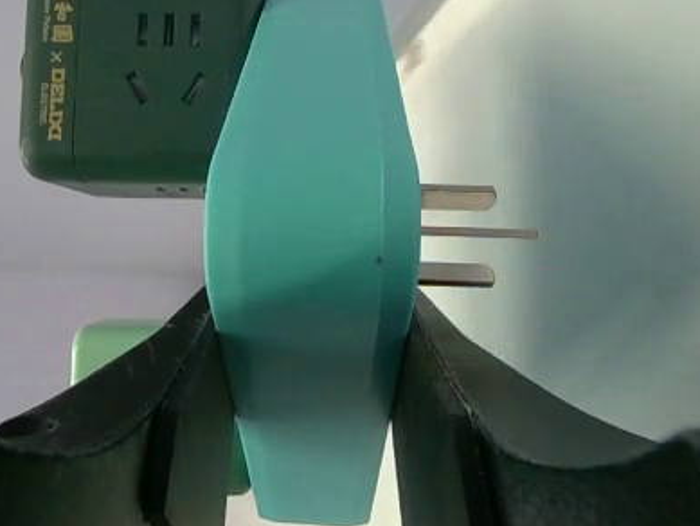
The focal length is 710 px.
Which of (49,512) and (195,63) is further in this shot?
(195,63)

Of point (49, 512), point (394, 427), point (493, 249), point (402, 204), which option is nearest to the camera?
point (49, 512)

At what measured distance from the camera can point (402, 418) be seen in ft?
0.415

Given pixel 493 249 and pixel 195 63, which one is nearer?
pixel 195 63

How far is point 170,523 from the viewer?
0.075 m

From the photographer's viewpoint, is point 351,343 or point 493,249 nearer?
point 351,343

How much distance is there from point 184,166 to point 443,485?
101 millimetres

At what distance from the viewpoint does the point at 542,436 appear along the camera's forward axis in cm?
7.8

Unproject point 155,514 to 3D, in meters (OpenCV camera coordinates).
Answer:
(-0.018, 0.023, 0.067)

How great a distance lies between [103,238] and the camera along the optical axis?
0.678m

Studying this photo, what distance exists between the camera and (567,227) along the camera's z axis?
189mm

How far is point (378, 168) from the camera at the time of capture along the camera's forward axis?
105 millimetres

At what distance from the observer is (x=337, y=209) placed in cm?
10.2

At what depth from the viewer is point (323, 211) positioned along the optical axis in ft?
0.335

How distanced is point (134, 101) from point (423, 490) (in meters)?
0.110

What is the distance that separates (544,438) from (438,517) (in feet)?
0.082

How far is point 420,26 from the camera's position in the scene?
279 millimetres

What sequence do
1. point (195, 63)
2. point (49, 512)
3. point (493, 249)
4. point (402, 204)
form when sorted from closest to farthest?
point (49, 512) → point (402, 204) → point (195, 63) → point (493, 249)

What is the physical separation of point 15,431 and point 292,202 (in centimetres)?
4.7

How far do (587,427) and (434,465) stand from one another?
0.024m

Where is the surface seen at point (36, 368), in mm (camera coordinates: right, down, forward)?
(-370, 124, 829)

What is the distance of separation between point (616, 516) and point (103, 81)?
14.9 centimetres

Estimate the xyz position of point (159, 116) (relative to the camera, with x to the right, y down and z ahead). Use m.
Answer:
(-0.045, -0.035, 0.163)
